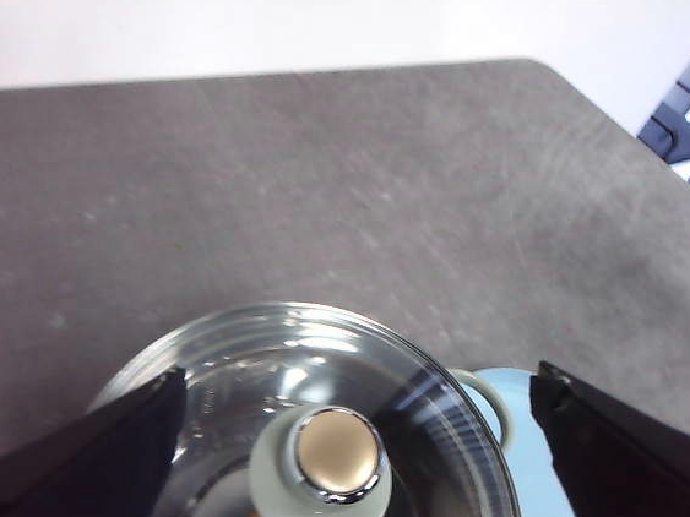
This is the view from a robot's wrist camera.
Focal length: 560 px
<question>I want to know how far the table @ column 329, row 184 is from the camera.
A) 179 cm
B) 111 cm
C) 43 cm
D) 69 cm</question>
<answer>D)</answer>
<question>Quick one: depth of the point at column 161, row 343?
A) 135 cm
B) 67 cm
C) 16 cm
D) 33 cm</question>
<answer>D)</answer>
<question>The point at column 612, row 58 and the point at column 597, row 1: which of them is farther from the lens?
A) the point at column 612, row 58
B) the point at column 597, row 1</question>
<answer>A)</answer>
<question>In the actual world, the table @ column 329, row 184 is how far from the point at column 612, row 58?
A) 195 cm
B) 96 cm
C) 47 cm</question>
<answer>B)</answer>
<question>The point at column 367, row 93 or the point at column 282, row 249: which one is nearer the camera?
A) the point at column 367, row 93
B) the point at column 282, row 249</question>
<answer>B)</answer>
<question>Depth estimate for the point at column 271, row 229, please.
A) 114 cm
B) 33 cm
C) 213 cm
D) 61 cm</question>
<answer>D)</answer>
<question>What's the distance from my viewpoint to the point at column 555, row 325?
A) 29 cm
B) 136 cm
C) 63 cm
D) 295 cm</question>
<answer>C)</answer>
